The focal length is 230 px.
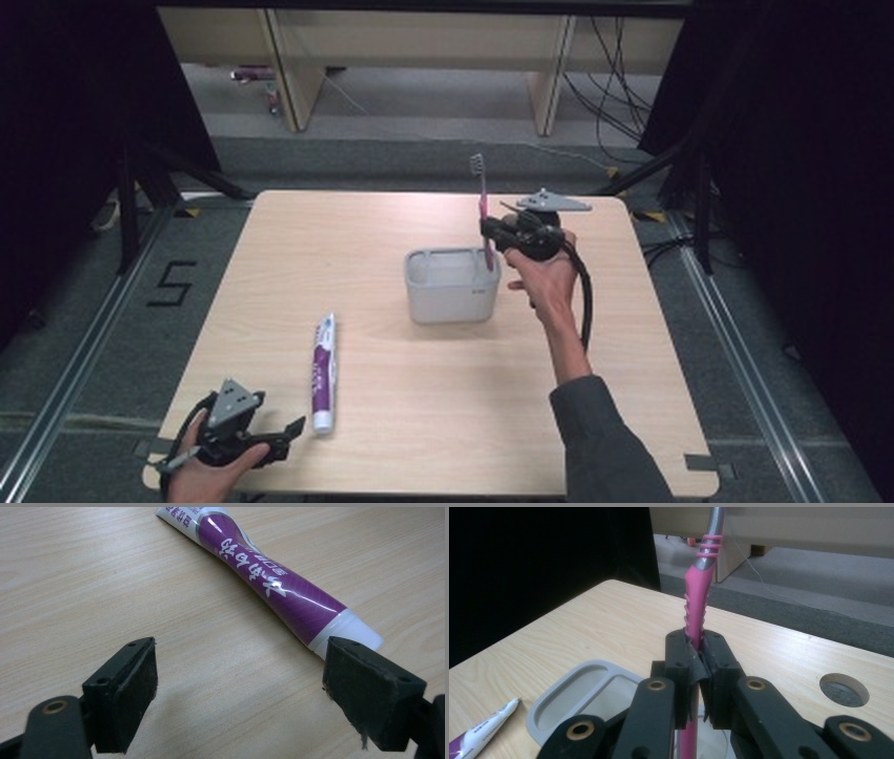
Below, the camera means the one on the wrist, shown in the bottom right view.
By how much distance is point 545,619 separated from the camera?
494mm

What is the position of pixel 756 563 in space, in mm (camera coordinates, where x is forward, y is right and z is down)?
(1946, 727, -586)

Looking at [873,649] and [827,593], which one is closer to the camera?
[873,649]

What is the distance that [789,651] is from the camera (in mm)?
336

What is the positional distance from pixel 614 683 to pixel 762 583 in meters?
1.725

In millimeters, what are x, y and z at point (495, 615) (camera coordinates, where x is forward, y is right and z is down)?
(793, -614, -60)

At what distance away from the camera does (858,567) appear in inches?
66.48

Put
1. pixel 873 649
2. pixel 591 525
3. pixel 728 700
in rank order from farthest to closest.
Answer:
pixel 873 649, pixel 591 525, pixel 728 700

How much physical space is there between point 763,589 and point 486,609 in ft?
5.162

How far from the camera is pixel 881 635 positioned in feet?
3.826

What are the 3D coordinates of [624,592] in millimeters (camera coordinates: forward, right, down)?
(541, -109, -95)

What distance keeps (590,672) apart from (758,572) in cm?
186.9

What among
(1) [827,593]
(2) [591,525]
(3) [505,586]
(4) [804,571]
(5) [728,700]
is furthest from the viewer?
(4) [804,571]

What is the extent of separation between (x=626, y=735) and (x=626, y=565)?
1.331 meters

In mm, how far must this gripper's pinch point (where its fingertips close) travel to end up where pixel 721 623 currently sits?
304

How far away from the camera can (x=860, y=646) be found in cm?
113.5

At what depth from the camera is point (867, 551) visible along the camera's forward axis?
1.147 metres

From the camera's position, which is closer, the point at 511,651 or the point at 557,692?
the point at 557,692

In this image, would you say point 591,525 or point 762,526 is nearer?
point 591,525

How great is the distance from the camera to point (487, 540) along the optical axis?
712mm

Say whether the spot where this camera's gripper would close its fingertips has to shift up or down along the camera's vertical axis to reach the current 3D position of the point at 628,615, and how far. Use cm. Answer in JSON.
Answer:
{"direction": "up", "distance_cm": 4.1}

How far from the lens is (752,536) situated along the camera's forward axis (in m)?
1.432

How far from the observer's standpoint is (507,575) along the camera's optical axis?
0.788 metres

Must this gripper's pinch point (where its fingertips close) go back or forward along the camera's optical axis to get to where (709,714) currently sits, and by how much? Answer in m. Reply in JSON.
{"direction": "back", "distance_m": 0.031}

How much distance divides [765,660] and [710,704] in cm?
27.7

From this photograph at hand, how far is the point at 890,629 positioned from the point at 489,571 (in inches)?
71.28

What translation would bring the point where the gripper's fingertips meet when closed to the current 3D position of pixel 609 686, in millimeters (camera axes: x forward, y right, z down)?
(83, -62, 40)
